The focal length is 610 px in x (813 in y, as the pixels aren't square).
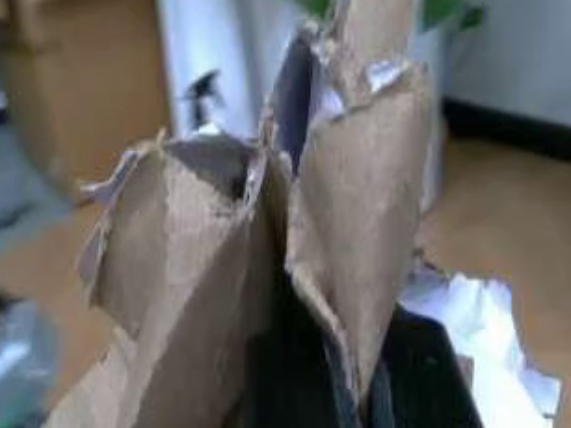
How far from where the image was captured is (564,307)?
0.978 metres

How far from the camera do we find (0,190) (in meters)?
1.524

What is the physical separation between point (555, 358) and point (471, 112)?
70.6cm

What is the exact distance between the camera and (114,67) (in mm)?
1541

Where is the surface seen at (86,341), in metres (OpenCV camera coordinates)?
(-0.379, 0.183, 1.124)

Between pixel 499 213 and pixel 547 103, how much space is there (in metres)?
0.273

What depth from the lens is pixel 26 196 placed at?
5.123 ft

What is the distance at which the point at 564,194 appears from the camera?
124.9 centimetres

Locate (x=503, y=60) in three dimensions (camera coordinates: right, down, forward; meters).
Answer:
(0.501, -0.260, 1.426)

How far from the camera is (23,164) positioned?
1.835 m

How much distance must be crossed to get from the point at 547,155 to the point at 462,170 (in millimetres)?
191

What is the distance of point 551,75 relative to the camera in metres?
1.347

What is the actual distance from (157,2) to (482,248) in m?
0.934

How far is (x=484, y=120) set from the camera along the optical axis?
148.8cm

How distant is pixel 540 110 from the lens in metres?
1.387

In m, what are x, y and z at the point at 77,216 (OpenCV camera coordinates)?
(-0.540, 0.007, 1.554)
